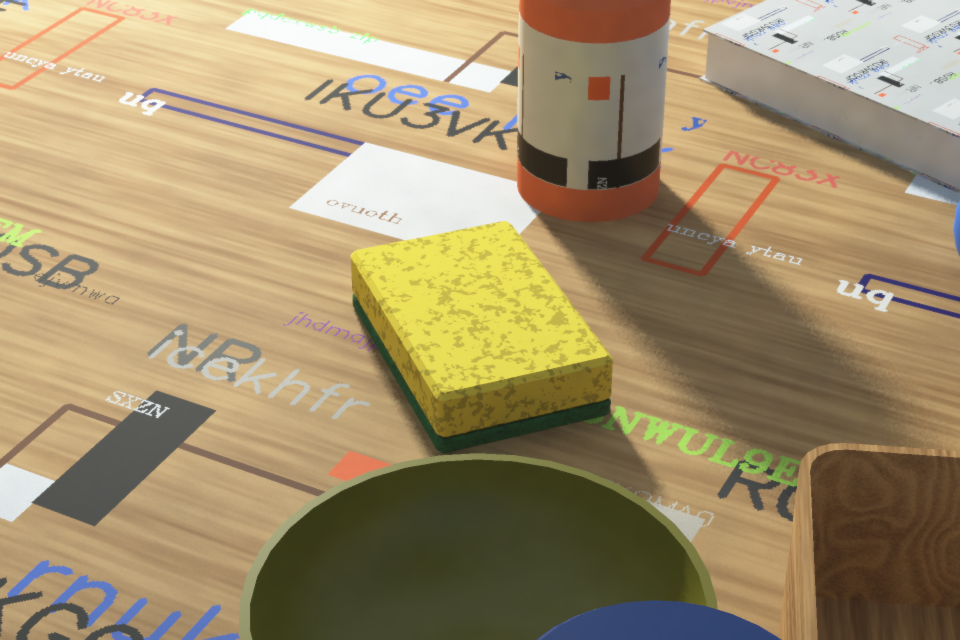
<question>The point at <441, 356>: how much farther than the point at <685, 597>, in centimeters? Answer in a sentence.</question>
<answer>The point at <441, 356> sits deeper in the scene than the point at <685, 597>, by 10.5 cm.</answer>
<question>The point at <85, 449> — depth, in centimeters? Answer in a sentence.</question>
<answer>Measured from the camera, the point at <85, 449> is 64.0 cm away.</answer>
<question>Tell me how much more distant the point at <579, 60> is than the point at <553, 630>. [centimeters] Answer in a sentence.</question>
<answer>Behind the point at <553, 630>, at a greater camera distance, sits the point at <579, 60>, by 33.2 cm.</answer>
